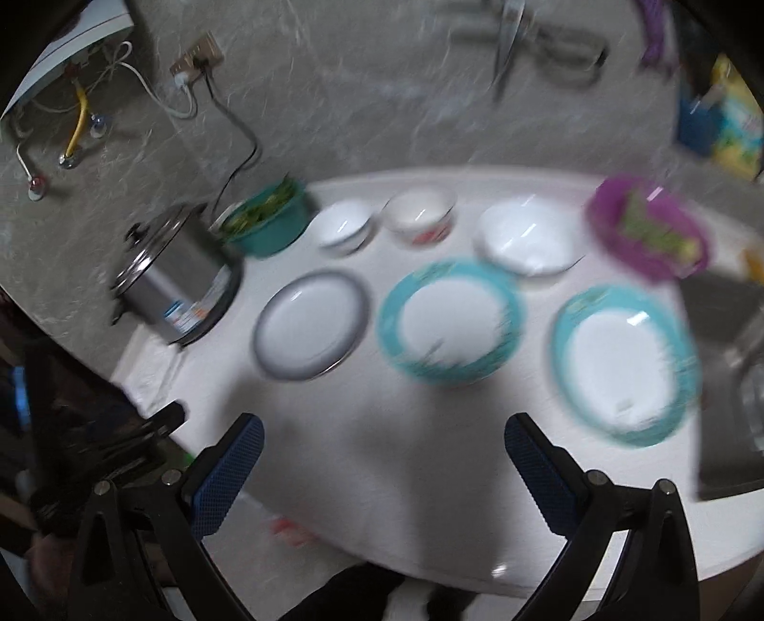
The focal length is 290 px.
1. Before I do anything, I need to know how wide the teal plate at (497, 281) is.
Side to side, the width of the teal plate at (497, 281) is about 7.4 inches.
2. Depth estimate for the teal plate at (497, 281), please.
The teal plate at (497, 281) sits 14.8 inches from the camera.
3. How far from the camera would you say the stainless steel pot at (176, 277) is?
The stainless steel pot at (176, 277) appears at a camera distance of 16.7 inches.
